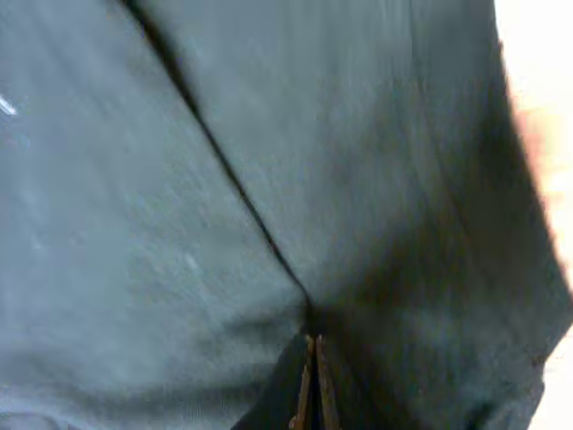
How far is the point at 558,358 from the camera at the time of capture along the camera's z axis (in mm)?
105

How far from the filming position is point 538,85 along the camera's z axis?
0.09 m

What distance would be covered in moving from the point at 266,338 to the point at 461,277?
2.41 inches

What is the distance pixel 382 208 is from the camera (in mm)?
108

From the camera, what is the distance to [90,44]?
0.11 m

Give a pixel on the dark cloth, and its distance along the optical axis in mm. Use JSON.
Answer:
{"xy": [148, 215], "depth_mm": 119}

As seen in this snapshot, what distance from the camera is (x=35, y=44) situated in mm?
109

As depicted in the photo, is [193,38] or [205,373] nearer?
[193,38]

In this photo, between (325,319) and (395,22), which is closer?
(395,22)

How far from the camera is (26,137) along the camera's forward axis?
118 mm

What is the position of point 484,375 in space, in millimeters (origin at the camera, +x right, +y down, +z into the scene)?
(59, 48, 111)

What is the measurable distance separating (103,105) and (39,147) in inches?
0.96

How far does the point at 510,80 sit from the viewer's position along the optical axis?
94 millimetres

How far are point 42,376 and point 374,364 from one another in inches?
4.45

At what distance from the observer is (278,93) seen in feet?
0.34

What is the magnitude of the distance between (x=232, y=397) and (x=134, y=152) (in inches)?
3.26

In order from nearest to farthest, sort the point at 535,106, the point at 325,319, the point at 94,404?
the point at 535,106
the point at 325,319
the point at 94,404

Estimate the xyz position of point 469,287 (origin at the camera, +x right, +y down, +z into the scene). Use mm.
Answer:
(53, 21, 107)
